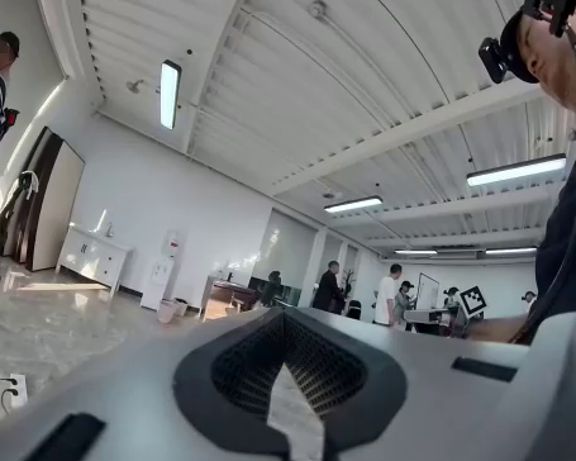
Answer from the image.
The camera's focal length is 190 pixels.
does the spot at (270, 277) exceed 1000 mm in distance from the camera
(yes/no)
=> yes
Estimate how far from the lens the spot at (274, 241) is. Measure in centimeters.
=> Around 453.1 cm.
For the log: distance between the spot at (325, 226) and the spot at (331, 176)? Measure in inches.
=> Estimated: 89.9 in.
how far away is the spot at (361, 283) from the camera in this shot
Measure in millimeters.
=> It's roughly 5319 mm from the lens.
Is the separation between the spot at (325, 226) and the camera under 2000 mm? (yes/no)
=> no
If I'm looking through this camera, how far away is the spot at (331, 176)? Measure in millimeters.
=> Maybe 3174 mm.
